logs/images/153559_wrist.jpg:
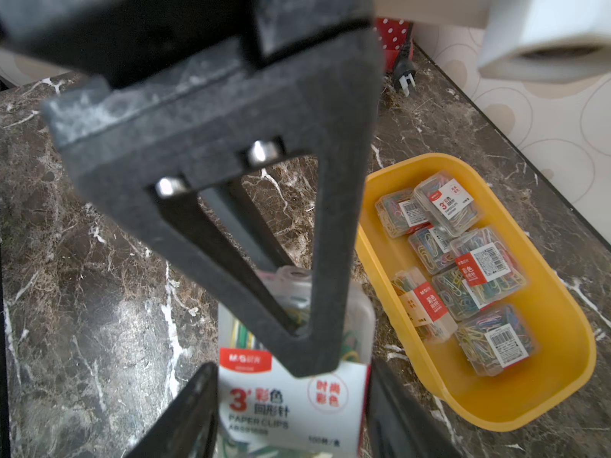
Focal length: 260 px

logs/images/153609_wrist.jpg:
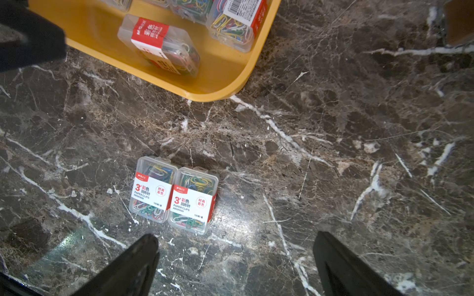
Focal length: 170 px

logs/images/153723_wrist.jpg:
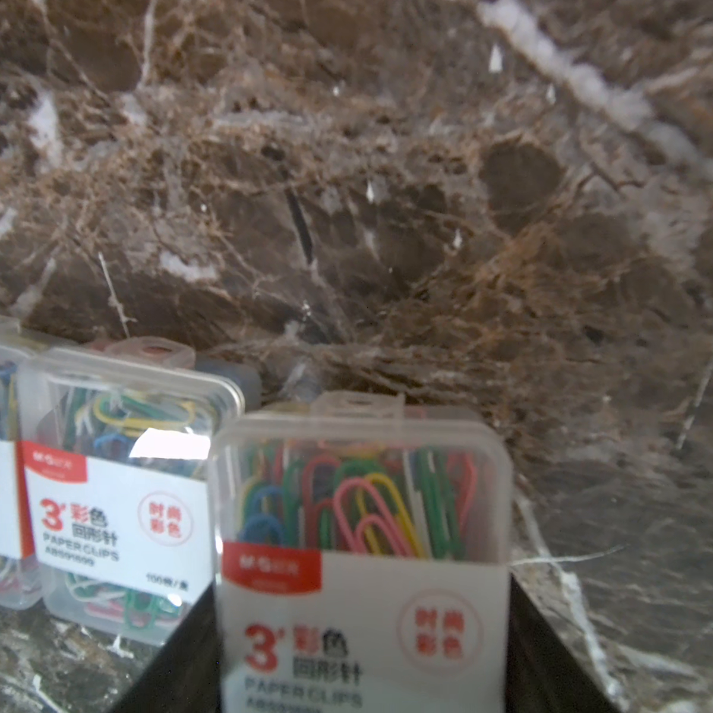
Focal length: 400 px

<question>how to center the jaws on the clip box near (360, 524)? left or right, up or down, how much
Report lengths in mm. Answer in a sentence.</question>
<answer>To line the gripper up with the clip box near (360, 524), it should move 1 mm to the left and 37 mm up.</answer>
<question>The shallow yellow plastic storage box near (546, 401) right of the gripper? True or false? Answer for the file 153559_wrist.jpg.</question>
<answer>True.</answer>
